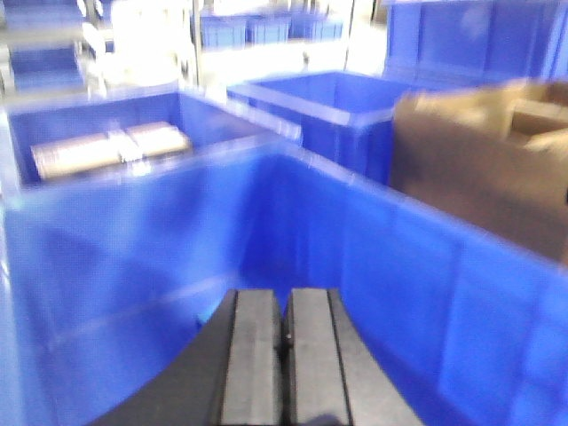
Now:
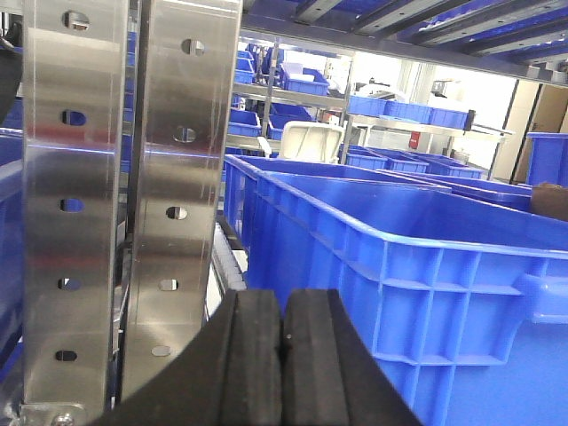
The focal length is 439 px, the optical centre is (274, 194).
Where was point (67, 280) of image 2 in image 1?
out of view
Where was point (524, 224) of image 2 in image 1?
[387, 209]
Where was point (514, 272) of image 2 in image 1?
out of view
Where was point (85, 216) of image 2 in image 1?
out of view
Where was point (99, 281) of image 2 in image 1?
out of view
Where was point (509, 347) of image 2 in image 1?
out of view
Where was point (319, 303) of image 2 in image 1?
on the gripper
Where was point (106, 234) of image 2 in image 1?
out of view
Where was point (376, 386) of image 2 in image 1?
on the gripper
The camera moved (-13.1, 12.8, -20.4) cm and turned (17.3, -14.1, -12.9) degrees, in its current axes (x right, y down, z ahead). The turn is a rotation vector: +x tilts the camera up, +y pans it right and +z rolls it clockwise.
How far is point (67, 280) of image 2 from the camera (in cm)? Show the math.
In image 1: out of view, so can't triangulate
Estimated depth ≈ 24.9 cm
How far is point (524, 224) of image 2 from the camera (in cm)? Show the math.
In image 1: (387, 209)
Lens distortion: small
Without the rotation = (387, 209) rotated by (-17.3, 14.1, 12.9) degrees = (502, 400)
Parallax in y = 400 - 224 = 176 px
Pixels from centre = 400 - 194 = 206 px
Depth = (focal length × move down - pixels from centre × move ahead) / parallax = (439 × 12.8 - 206 × (-20.4)) / 176 = (5619.2 - (-4202.4)) / 176 = 9821.6 / 176 = 55.8 cm
